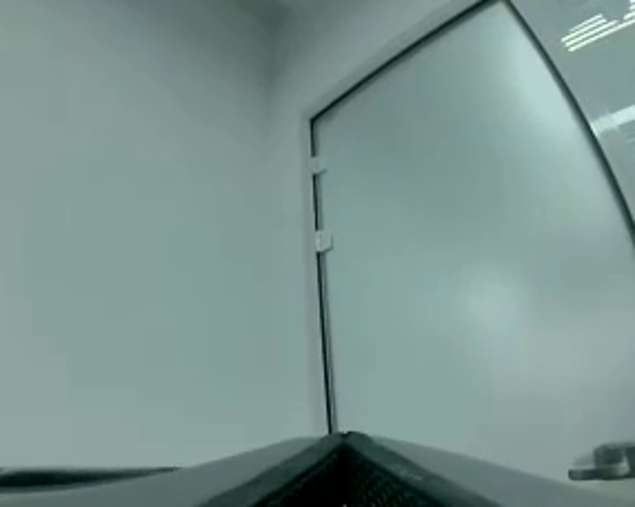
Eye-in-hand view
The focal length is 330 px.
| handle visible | yes |
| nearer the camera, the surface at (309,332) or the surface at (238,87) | the surface at (309,332) |
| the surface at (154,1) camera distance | 1436 mm |
